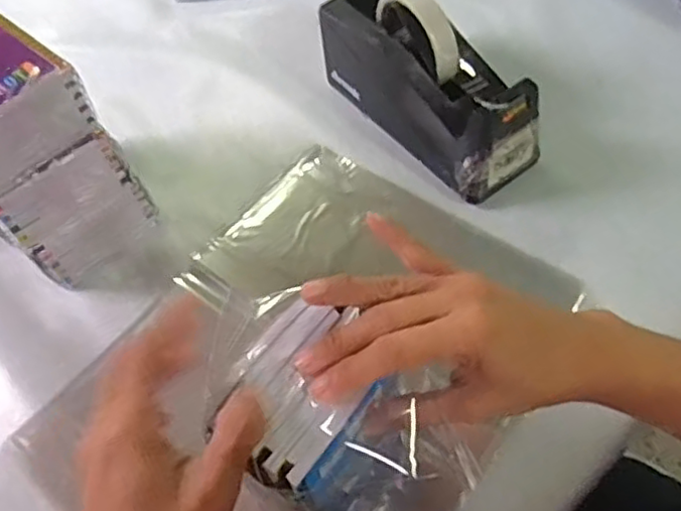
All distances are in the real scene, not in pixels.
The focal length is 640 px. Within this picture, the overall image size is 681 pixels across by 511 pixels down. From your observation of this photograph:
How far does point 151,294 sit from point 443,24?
30.3 centimetres

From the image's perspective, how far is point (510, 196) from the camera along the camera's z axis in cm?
51.8

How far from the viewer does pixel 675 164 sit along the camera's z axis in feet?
1.72

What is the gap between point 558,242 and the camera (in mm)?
500

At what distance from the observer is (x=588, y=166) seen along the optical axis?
53.1 centimetres

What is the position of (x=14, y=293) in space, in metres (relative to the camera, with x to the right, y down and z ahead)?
(-0.258, 0.029, 0.511)

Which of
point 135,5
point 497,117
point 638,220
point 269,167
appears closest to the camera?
point 497,117

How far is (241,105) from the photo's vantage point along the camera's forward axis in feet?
1.98

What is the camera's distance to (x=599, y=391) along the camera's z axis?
322 millimetres

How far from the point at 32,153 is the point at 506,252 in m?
0.35

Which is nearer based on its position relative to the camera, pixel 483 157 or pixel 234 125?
pixel 483 157

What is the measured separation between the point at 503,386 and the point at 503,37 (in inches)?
16.63

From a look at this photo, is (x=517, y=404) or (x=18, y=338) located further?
(x=18, y=338)

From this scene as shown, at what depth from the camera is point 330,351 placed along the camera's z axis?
311 millimetres

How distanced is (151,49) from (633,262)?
19.32 inches

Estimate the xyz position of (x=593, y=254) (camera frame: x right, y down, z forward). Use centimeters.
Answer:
(19.2, -0.2, 49.0)

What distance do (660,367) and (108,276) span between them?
389mm

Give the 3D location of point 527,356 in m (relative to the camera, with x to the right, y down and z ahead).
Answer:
(0.087, 0.046, 0.307)

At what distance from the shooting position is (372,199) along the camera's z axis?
528 millimetres

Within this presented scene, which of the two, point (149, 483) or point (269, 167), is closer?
point (149, 483)

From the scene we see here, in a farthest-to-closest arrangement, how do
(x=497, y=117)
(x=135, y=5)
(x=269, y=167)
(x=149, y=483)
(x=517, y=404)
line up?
1. (x=135, y=5)
2. (x=269, y=167)
3. (x=497, y=117)
4. (x=517, y=404)
5. (x=149, y=483)

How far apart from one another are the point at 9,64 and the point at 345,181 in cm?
26.3

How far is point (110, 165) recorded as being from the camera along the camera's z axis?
0.46 meters
